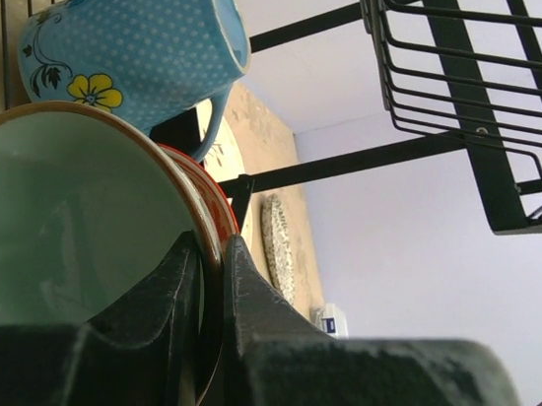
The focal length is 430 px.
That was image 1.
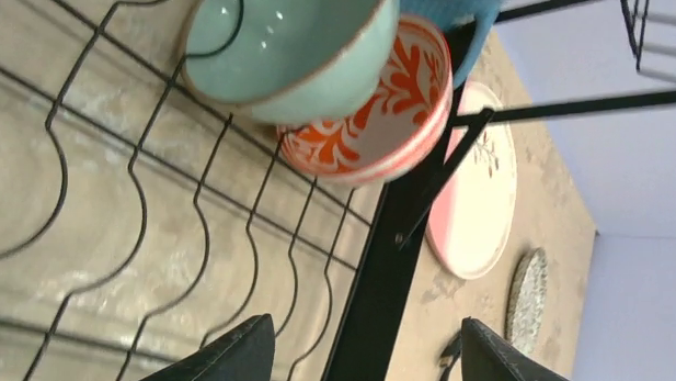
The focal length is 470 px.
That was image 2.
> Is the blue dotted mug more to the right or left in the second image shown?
right
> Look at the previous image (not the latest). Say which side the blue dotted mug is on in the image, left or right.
left
